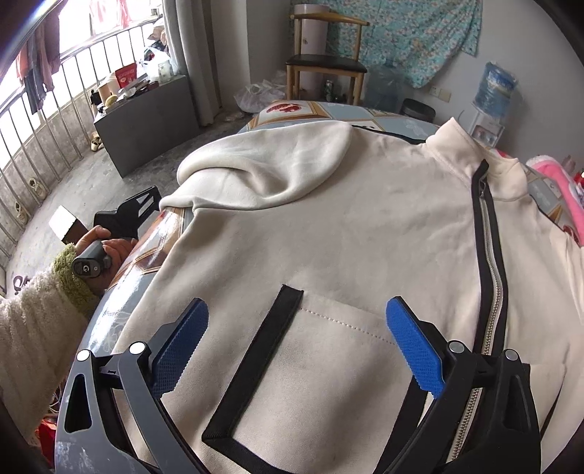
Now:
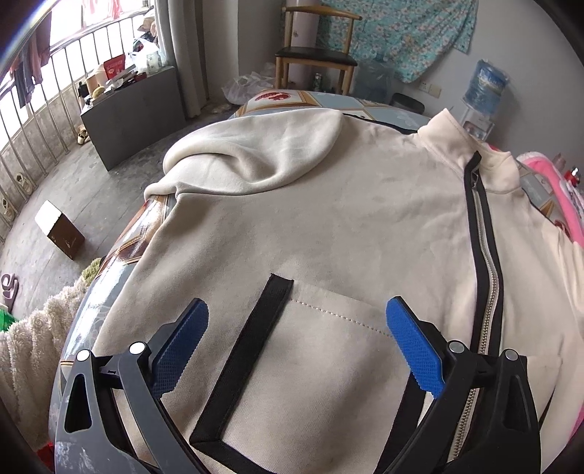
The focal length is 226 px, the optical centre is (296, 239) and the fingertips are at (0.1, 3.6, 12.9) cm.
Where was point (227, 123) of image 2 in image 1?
[240, 137]
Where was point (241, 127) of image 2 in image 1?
[254, 141]
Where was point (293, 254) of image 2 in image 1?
[304, 266]
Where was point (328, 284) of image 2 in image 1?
[336, 294]
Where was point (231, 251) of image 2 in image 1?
[245, 263]
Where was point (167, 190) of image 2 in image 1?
[183, 203]
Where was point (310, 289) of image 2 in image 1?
[319, 299]
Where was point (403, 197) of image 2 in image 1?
[410, 209]
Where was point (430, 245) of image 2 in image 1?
[436, 256]
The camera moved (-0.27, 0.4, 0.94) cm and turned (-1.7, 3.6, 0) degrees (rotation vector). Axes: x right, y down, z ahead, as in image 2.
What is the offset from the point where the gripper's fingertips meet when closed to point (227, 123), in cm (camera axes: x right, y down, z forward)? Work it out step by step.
Same point in image 1: (240, 137)
Lens distortion: too large to triangulate
Depth ~ 22.0 cm
Right of the camera ~ -7.7 cm
Down from the camera ~ -13.0 cm
Offset = (right, down, depth) - fingertips = (-7.7, -13.0, 22.0) - (0.1, 3.6, 12.9) = (-7.8, -16.6, 9.1) cm
Would the fingertips close on that exact spot? no
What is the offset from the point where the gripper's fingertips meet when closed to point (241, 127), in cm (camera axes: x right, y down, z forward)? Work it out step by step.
Same point in image 1: (254, 141)
Lens distortion: too large to triangulate
Depth ~ 21.8 cm
Right of the camera ~ -6.0 cm
Down from the camera ~ -12.2 cm
Offset = (right, down, depth) - fingertips = (-6.0, -12.2, 21.8) - (0.1, 3.6, 12.9) = (-6.1, -15.8, 8.9) cm
Would the fingertips close on that exact spot? no
